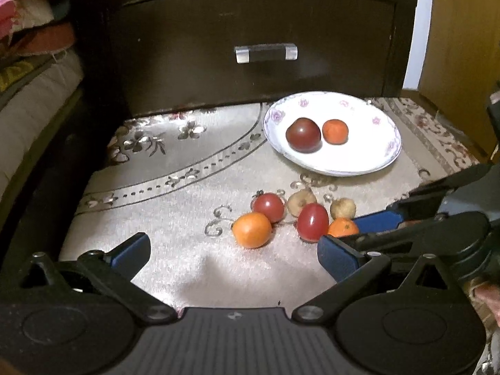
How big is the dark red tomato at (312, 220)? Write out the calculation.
True span ≈ 3.5 cm
Edge pixels: (312, 203), (312, 242)
Span in the image = 242 - 203 = 39 px
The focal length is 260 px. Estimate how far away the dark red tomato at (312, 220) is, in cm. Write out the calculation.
Distance from the camera = focal length * true span / span in the image = 260 * 3.5 / 39 = 23.3 cm
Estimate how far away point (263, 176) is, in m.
0.297
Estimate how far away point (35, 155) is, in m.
0.228
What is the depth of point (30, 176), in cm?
21.4
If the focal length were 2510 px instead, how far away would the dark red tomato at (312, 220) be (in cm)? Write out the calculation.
Distance from the camera = focal length * true span / span in the image = 2510 * 3.5 / 39 = 225.3 cm
